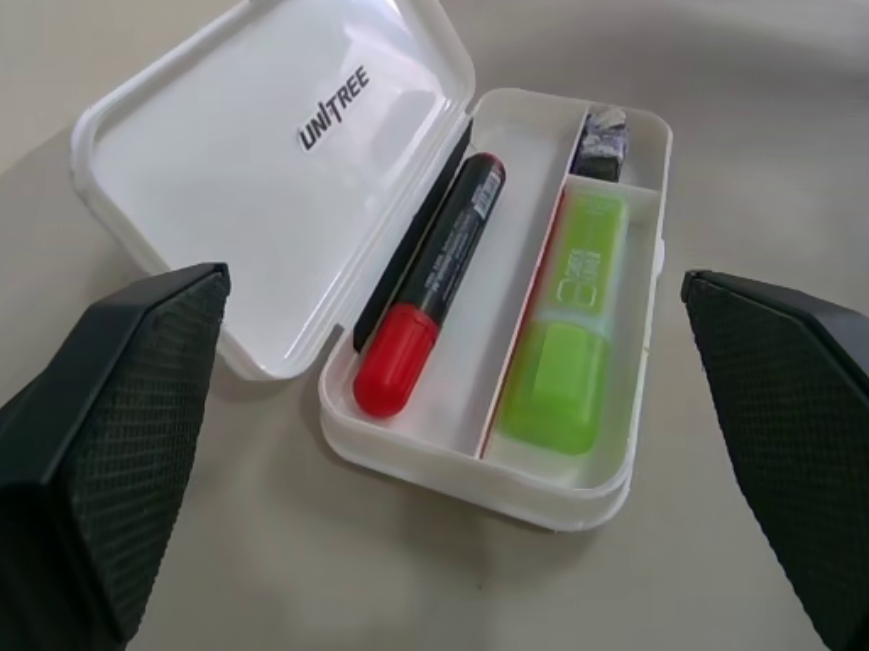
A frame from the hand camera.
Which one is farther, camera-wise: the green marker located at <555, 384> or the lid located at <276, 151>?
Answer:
lid
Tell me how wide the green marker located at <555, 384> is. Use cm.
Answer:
2.4
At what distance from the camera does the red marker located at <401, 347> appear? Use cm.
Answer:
19.2
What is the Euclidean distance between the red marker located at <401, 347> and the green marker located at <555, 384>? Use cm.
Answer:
4.4
